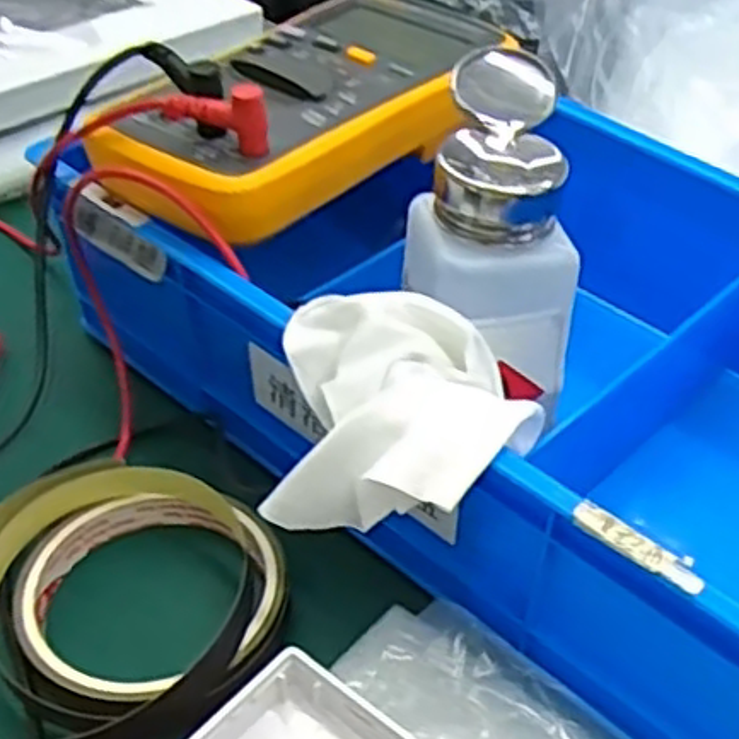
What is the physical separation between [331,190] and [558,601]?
0.572 feet

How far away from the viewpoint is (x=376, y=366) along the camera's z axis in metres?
0.286

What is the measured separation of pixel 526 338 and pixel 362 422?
72mm

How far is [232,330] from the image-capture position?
35.3cm

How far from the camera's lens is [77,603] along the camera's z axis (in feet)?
1.135

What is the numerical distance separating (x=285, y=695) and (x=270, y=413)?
4.42 inches

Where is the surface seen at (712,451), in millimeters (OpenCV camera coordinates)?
(144, 35, 389)

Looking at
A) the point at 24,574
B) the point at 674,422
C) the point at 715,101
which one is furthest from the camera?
the point at 715,101

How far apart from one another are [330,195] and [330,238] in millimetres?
17

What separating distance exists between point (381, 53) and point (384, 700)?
25.7 centimetres

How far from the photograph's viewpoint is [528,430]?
300 millimetres

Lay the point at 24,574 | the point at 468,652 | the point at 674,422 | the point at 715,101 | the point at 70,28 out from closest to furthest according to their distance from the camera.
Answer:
the point at 468,652 < the point at 24,574 < the point at 674,422 < the point at 715,101 < the point at 70,28

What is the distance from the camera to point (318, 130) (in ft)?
1.174

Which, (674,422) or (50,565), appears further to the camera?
(674,422)

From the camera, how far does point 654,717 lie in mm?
278

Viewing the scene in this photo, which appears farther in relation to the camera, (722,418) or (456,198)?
(722,418)

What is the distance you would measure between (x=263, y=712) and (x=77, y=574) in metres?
0.101

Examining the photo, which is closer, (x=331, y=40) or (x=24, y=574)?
(x=24, y=574)

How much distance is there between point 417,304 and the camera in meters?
0.293

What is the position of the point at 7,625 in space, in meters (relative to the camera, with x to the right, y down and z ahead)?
(-0.119, 0.086, 0.320)

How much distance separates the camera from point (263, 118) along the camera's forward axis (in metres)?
0.340

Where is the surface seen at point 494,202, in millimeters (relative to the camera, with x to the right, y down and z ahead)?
(39, -50, 299)

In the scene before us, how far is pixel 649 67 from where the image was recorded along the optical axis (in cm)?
52.9
